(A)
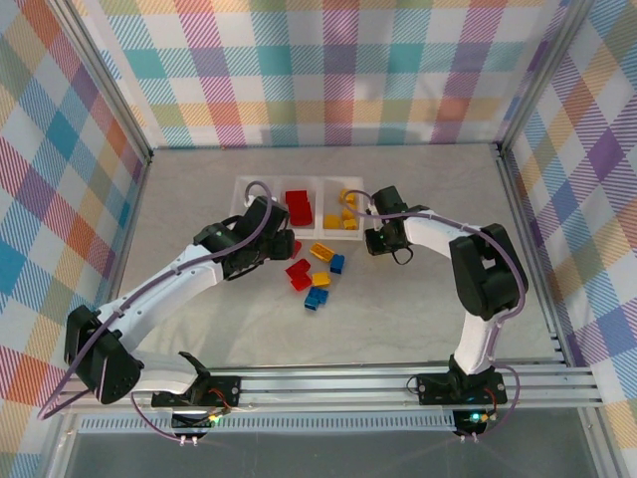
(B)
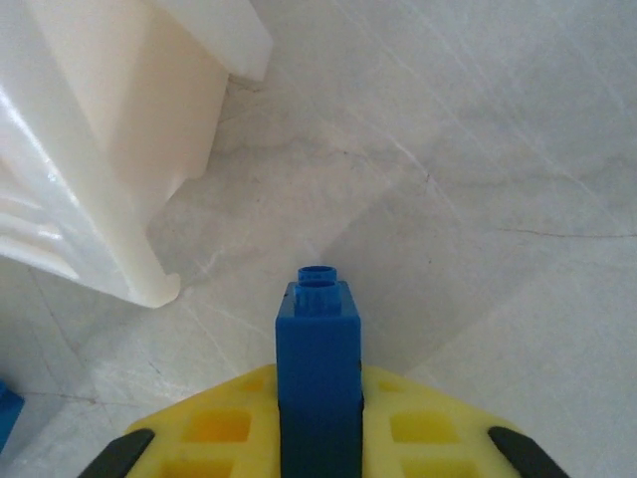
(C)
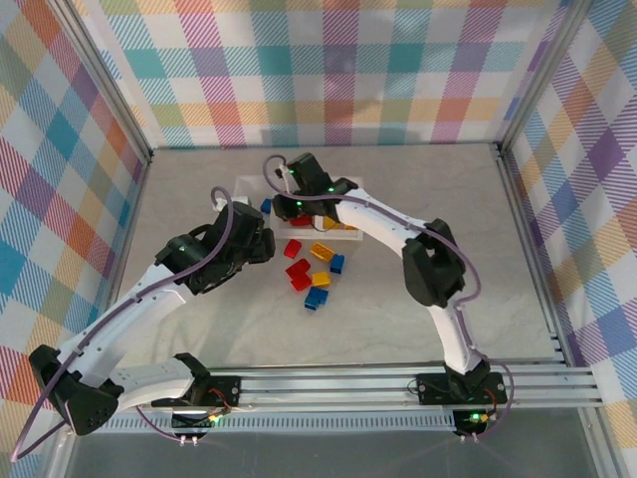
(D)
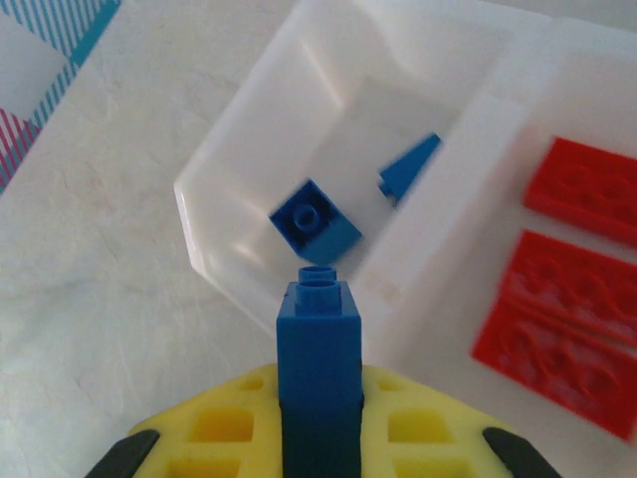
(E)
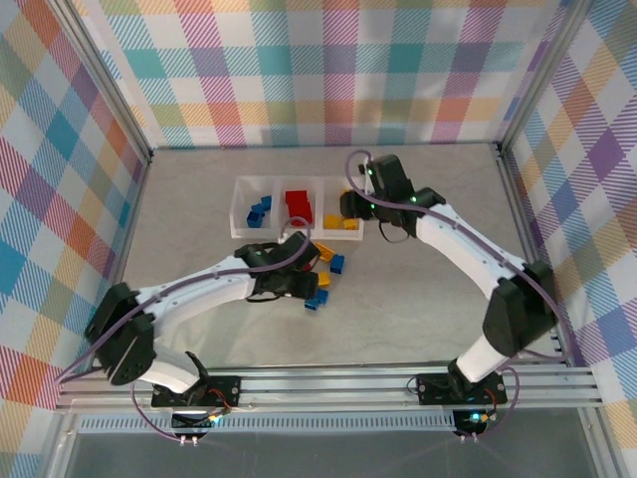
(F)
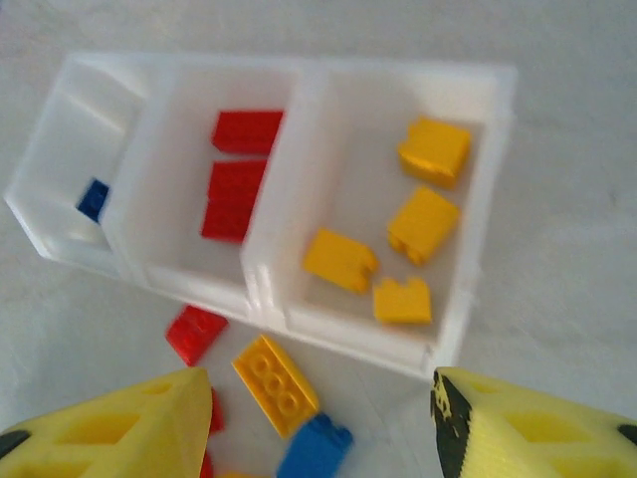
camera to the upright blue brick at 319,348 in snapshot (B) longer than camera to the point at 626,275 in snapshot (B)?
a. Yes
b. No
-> b. No
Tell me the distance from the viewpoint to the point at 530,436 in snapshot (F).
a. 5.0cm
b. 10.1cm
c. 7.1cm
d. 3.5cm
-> c. 7.1cm
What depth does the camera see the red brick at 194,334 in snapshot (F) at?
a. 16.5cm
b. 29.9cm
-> b. 29.9cm
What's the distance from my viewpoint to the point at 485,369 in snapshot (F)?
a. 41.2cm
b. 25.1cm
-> b. 25.1cm
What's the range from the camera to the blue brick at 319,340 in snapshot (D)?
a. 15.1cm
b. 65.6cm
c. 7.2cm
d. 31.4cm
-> c. 7.2cm
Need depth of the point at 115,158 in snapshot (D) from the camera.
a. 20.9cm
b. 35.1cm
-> b. 35.1cm
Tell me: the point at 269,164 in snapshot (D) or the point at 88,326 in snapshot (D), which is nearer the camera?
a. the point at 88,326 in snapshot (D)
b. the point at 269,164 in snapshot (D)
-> b. the point at 269,164 in snapshot (D)
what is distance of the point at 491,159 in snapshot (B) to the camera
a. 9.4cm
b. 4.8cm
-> a. 9.4cm
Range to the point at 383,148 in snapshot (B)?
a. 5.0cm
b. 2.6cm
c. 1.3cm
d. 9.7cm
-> d. 9.7cm
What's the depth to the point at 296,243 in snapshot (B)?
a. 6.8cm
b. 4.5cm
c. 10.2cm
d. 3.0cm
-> c. 10.2cm
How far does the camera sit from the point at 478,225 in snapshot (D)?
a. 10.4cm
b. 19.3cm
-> b. 19.3cm
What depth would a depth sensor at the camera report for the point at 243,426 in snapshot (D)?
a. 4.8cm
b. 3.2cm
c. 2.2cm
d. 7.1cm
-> d. 7.1cm
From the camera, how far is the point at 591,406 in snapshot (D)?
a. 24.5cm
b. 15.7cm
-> b. 15.7cm
